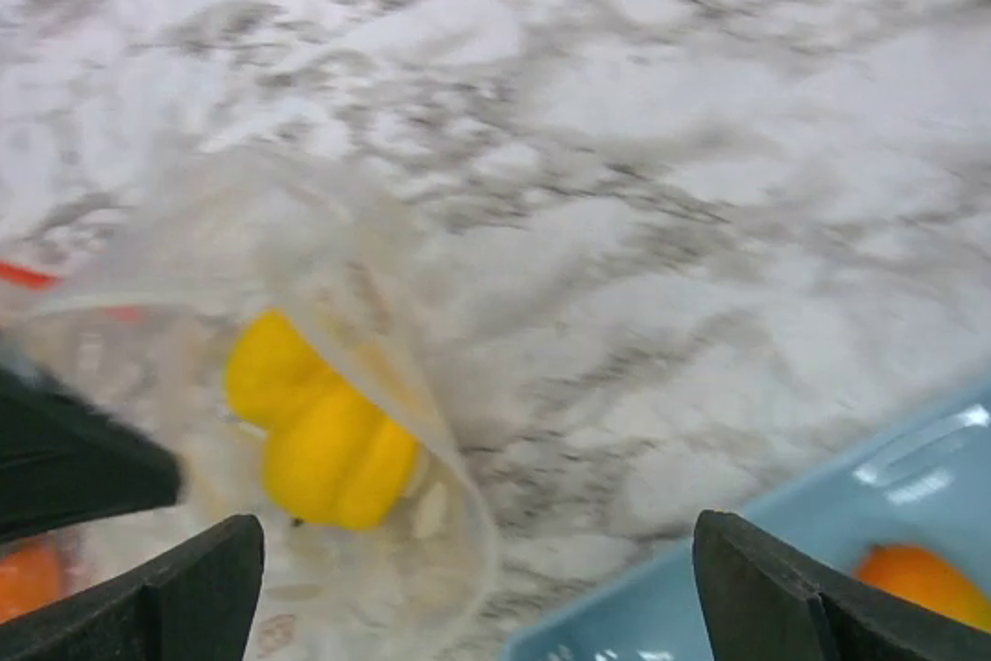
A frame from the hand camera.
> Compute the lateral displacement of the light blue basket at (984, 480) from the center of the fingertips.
right by 227 mm
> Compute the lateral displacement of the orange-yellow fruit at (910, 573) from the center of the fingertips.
right by 178 mm
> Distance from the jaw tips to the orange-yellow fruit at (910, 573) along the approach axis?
67 mm
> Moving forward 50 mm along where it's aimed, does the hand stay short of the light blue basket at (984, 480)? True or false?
true
